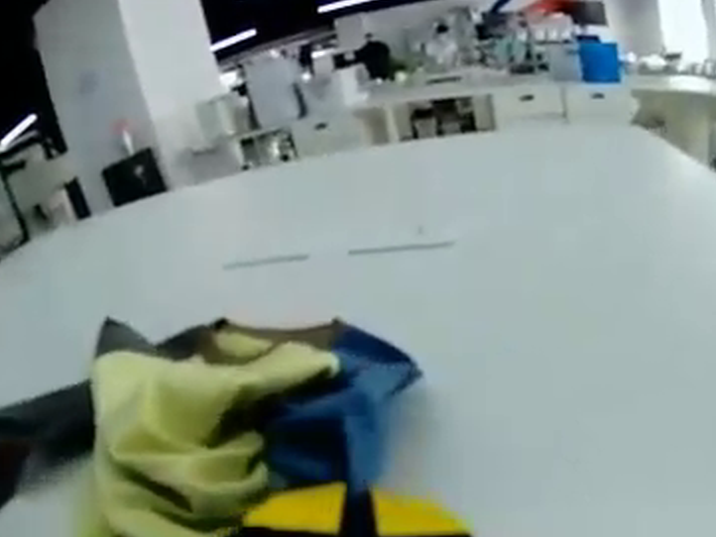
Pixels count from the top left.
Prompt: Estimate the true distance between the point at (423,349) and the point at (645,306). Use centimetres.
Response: 18.6cm.

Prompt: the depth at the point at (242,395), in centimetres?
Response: 21.5cm.

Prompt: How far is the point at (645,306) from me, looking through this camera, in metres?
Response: 0.275m.

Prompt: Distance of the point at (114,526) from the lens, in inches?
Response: 6.3in.

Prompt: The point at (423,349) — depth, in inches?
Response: 11.8in.

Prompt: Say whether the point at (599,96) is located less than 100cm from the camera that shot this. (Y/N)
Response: N.

